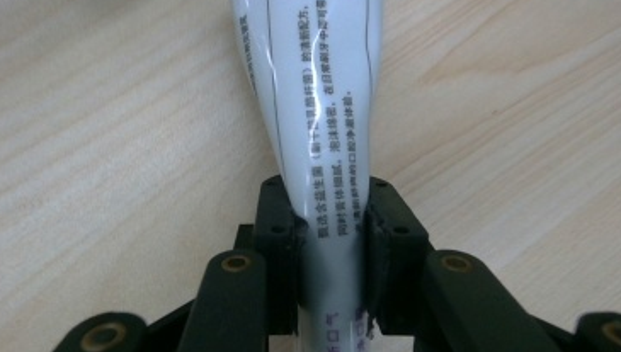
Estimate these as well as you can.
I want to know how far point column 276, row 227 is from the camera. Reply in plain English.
That's 77 millimetres.
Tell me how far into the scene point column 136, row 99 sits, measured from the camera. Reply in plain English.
Looks like 107 millimetres.
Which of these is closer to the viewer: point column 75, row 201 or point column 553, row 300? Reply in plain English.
Point column 75, row 201 is nearer.
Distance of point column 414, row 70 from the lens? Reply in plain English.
It's about 125 millimetres away.
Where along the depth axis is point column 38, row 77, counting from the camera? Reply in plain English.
The camera is 103 millimetres from point column 38, row 77.
